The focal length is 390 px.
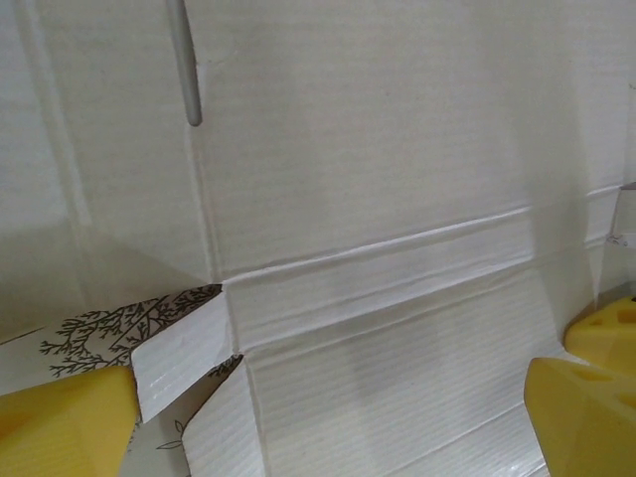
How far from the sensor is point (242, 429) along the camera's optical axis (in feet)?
0.43

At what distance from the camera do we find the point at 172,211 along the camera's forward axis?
0.349ft

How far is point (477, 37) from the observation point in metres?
0.14

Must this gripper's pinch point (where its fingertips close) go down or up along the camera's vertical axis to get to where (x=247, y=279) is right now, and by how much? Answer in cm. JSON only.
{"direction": "up", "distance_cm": 2.2}

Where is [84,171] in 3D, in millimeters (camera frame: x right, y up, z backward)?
(-59, 17, -96)

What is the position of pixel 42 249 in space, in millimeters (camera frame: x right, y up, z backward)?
(-70, -3, -95)

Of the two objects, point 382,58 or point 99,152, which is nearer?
point 99,152

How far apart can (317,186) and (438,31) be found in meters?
0.07

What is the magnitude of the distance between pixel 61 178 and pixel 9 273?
2.7 cm

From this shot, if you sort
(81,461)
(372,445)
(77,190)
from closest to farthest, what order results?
(81,461) < (77,190) < (372,445)

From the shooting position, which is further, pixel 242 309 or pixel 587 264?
pixel 587 264

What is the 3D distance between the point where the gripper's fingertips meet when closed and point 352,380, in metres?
0.06

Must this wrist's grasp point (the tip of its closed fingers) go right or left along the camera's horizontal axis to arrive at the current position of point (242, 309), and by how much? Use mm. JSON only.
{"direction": "left", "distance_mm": 26}

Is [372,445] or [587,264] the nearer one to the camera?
[372,445]

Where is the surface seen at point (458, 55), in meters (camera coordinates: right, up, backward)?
(0.048, 0.064, -0.134)

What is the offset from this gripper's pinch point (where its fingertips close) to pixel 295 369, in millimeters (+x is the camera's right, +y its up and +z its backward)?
(-11, -11, -41)

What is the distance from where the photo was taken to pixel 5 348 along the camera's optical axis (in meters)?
0.10

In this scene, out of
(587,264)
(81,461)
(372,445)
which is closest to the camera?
(81,461)

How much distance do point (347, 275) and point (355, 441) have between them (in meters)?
0.07

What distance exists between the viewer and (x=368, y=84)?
0.12 m

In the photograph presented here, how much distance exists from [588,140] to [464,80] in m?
0.08

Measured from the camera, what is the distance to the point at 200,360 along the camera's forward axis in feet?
0.37

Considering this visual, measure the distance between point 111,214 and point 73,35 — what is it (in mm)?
42

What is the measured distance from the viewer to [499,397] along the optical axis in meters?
0.19

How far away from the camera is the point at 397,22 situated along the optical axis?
122 mm

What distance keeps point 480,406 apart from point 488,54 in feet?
0.51

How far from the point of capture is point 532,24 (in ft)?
0.47
